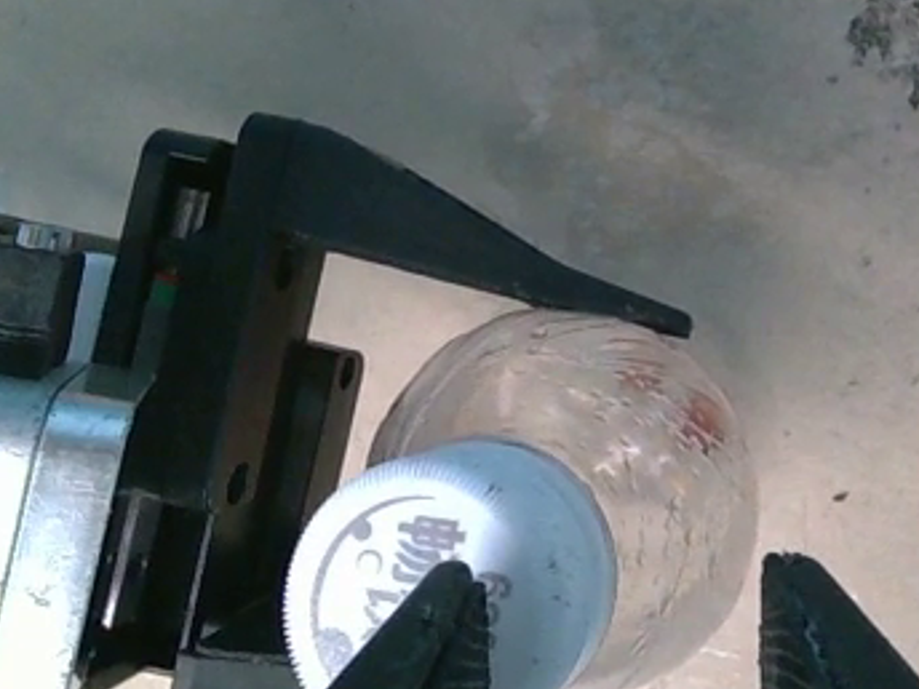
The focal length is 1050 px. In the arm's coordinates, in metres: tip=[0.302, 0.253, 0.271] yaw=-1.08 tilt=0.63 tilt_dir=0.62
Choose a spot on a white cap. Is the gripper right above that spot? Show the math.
White cap: at (495, 506)
Spot straight below the gripper: (640, 593)
Gap right in the image ≈ -0.013 m
Gap up in the image ≈ 0.009 m
Image right, in the arm's axes = (cos(yaw), sin(yaw)) = (cos(-1.08), sin(-1.08)) = (0.471, -0.882)
Image up, in the arm's axes = (-sin(yaw), cos(yaw)) = (0.882, 0.471)
Move = gap right × image right + gap up × image up = -0.013 × (0.471, -0.882) + 0.009 × (0.882, 0.471) = (0.002, 0.016) m
Target = tip + move = (0.302, 0.253) + (0.002, 0.016) = (0.304, 0.269) m
Distance to move = √(0.002² + 0.016²) = 0.016 m
Lined up (within 0.02 m)? 0.016 < 0.02, so yes
